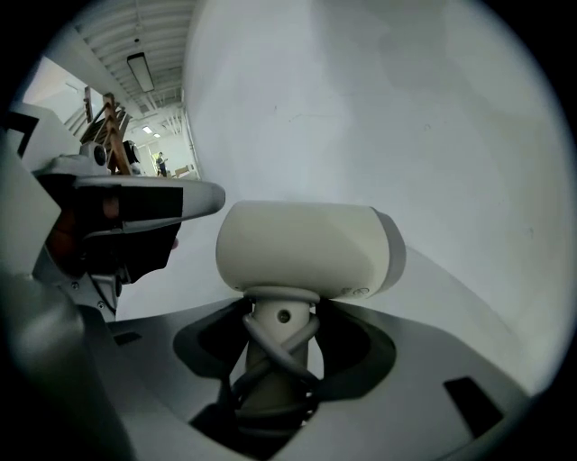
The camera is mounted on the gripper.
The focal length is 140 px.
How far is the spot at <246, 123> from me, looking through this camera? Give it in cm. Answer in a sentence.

The depth is 39.6 cm.

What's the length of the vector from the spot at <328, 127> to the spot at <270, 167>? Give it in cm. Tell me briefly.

About 23.7 cm.

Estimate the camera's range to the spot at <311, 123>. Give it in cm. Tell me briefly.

22.3 cm from the camera.

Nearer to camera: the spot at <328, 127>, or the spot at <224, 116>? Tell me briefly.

The spot at <328, 127>.

